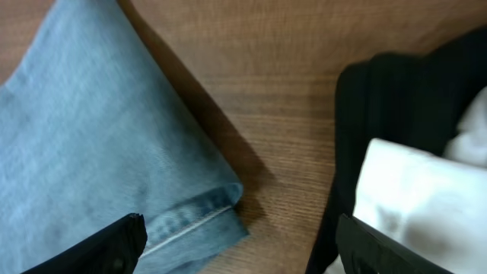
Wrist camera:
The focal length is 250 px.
Query: Is the gripper to the left of the denim seen at (110, 155) in the image?
Result: No
Query: Lateral shift needed to align the end effector with the white garment seen at (421, 202)? (Unit: centimetres) Tell me briefly.
Result: Around 7.2cm to the right.
Query: What's the forward offset of the denim seen at (110, 155) from the fingertips along the tool axis? (Unit: centimetres) Tell me briefly.
Result: About 7.3cm, forward only.
